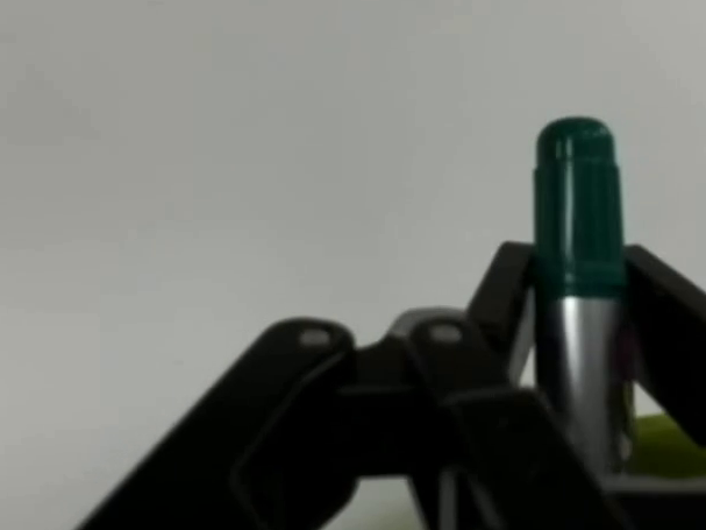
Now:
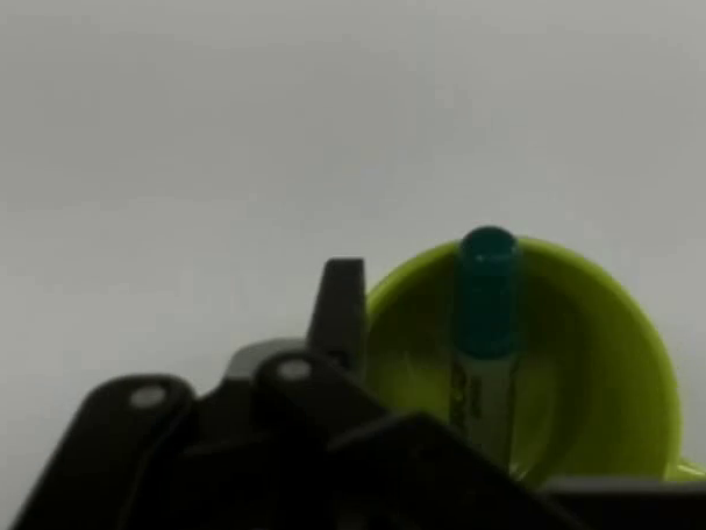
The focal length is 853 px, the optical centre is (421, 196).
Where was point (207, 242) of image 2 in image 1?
hidden
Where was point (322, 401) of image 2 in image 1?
on the gripper
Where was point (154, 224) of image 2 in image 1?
hidden
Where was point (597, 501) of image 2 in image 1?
on the gripper
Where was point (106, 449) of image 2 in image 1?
on the gripper
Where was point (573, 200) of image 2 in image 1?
hidden
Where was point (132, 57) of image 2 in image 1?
[145, 244]
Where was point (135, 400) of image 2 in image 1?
on the gripper
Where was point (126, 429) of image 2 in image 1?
on the gripper
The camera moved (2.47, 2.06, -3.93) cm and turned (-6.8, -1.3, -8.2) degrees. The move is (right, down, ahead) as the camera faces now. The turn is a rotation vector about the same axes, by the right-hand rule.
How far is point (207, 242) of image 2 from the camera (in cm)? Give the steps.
Match in image 1: hidden, so can't triangulate
Estimated depth ~ 28.9 cm
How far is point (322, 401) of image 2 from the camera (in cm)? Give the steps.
Match in image 1: it moves with the camera, so can't triangulate
Estimated depth ~ 11.1 cm
